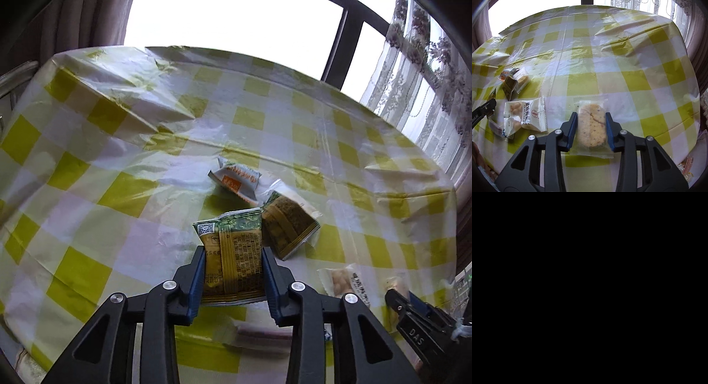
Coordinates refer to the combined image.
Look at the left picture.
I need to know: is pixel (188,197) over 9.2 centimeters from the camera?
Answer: Yep
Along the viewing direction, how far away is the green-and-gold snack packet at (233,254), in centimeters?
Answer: 10.8 centimeters or so.
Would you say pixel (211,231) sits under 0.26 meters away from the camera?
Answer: Yep
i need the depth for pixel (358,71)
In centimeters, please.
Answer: It's 40.0 centimeters away.
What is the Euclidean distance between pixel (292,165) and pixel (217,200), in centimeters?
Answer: Just about 14.3 centimeters.
